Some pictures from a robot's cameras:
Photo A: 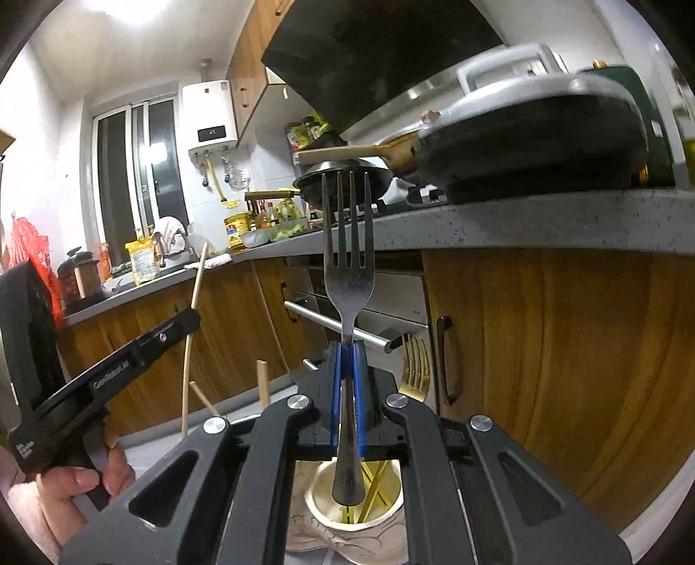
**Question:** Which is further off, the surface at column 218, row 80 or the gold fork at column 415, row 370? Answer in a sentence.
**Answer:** The surface at column 218, row 80, it's more distant.

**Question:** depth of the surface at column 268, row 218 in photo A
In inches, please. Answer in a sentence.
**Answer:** I'd say 59.0 inches.

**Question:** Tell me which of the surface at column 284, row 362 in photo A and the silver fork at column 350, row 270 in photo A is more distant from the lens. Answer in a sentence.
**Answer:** It's the surface at column 284, row 362 in photo A.

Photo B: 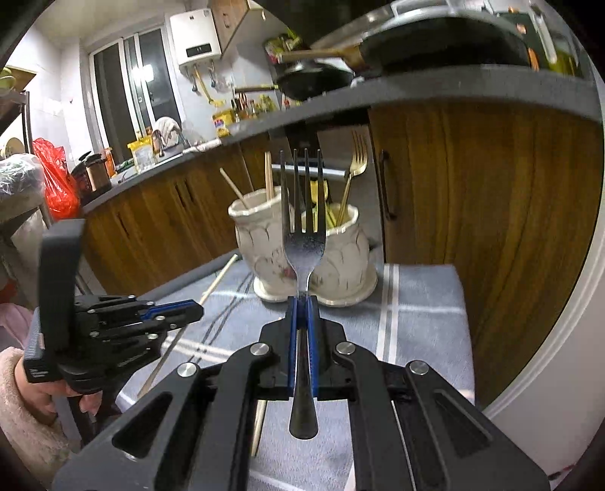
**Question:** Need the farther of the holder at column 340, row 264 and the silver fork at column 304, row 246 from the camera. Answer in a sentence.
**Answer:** My answer is the holder.

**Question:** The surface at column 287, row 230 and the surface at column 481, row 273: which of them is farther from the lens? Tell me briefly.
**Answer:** Farther: the surface at column 481, row 273

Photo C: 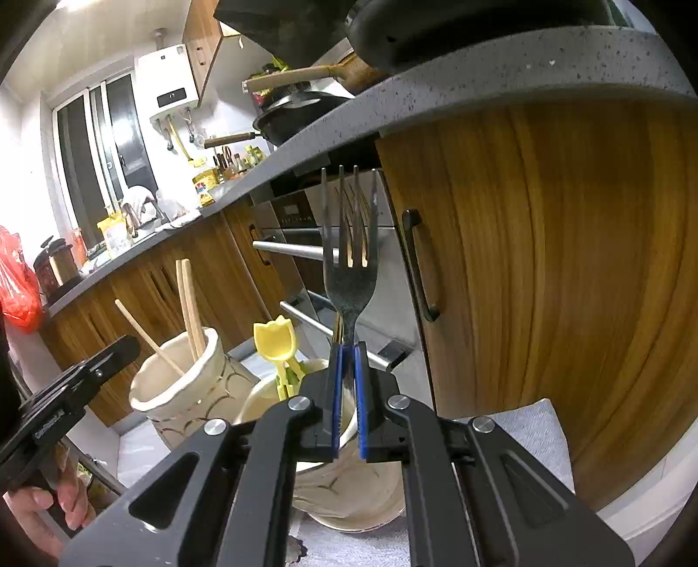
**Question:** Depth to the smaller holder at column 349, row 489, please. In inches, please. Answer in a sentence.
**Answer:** It's about 4.3 inches away.

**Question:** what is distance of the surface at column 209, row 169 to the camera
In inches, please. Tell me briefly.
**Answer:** 52.7 inches from the camera.

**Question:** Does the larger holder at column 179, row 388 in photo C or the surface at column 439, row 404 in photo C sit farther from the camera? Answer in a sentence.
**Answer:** The surface at column 439, row 404 in photo C is further.

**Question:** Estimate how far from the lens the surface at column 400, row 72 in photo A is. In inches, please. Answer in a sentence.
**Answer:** The depth is 27.6 inches.

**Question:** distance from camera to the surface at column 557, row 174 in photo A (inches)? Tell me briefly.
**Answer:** Close to 5.7 inches.

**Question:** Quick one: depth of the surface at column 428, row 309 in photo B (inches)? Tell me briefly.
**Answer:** Somewhere near 10.1 inches.

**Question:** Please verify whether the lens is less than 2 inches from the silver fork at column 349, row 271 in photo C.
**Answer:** No.

